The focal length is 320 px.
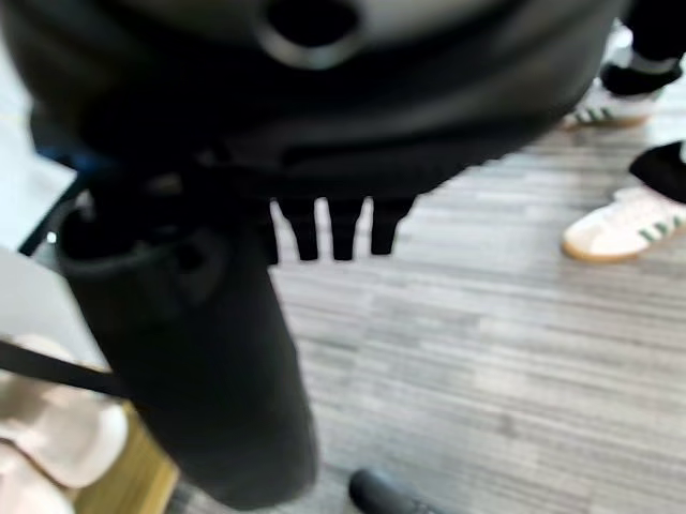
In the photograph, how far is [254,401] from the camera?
85 millimetres

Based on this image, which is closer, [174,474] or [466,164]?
[466,164]

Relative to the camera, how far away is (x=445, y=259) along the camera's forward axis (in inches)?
27.18

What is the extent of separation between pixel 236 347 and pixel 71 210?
0.045 metres

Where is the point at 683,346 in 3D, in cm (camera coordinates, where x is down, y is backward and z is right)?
(12.7, -50.8, 54.2)

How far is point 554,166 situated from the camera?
0.742 meters

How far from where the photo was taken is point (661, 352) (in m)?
0.511

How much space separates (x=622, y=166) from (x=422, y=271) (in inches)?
19.22

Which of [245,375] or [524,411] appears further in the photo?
[524,411]

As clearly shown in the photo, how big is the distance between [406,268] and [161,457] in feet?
1.829

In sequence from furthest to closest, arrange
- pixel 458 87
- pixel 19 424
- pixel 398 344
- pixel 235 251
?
pixel 398 344 > pixel 19 424 > pixel 235 251 > pixel 458 87

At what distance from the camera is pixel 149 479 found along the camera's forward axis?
50.9cm

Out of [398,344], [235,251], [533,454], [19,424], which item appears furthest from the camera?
[398,344]

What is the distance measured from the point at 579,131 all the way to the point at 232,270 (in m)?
0.974

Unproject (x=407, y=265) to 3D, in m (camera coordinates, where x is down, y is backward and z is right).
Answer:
(-0.004, -0.706, 0.143)

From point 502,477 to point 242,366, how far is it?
1.873 feet

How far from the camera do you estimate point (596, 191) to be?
2.243 feet

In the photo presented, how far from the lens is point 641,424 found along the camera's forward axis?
0.474 metres

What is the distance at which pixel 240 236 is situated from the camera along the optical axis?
0.074 m

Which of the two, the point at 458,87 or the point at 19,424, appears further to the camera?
the point at 19,424

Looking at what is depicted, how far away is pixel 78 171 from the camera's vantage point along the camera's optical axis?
0.061 meters

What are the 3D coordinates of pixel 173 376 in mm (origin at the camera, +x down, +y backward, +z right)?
(25, -75, -39)

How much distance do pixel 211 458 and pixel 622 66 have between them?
0.961 m
